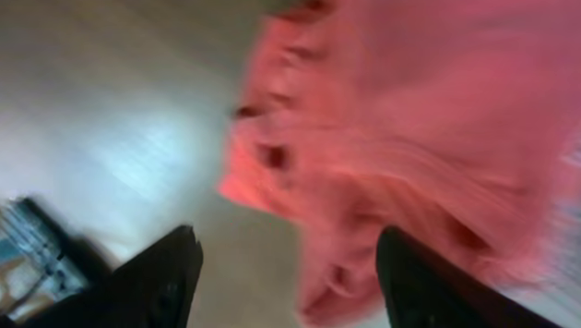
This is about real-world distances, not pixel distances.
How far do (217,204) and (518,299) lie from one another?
0.269 meters

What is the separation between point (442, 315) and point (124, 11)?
380 mm

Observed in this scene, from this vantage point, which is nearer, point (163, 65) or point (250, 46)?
point (250, 46)

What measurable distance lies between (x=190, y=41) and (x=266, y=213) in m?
0.185

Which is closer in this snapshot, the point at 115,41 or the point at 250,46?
the point at 250,46

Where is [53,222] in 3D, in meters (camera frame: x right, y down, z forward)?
(-0.341, 0.084, 0.424)

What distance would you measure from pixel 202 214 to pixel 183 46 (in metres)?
0.174

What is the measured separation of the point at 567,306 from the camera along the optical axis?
21.6 cm

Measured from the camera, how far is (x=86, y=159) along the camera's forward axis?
37.6 cm

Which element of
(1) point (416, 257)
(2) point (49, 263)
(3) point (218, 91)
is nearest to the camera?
(1) point (416, 257)

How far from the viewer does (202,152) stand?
0.308 m

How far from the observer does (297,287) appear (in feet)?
0.963

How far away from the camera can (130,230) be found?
368mm

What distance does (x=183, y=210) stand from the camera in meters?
0.331

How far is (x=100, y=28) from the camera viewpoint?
330 mm

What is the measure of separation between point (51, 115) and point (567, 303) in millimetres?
566

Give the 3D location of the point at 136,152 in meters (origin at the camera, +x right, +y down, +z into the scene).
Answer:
(-0.179, -0.013, 0.342)

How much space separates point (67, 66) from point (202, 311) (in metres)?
0.337

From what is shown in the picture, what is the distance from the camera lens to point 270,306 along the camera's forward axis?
0.310 meters

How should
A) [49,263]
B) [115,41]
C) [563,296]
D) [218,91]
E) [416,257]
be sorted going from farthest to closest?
[49,263] > [115,41] > [218,91] > [563,296] > [416,257]

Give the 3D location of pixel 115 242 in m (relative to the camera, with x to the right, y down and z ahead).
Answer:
(-0.226, 0.102, 0.382)

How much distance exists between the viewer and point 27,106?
1.319ft

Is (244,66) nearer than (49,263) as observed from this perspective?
Yes
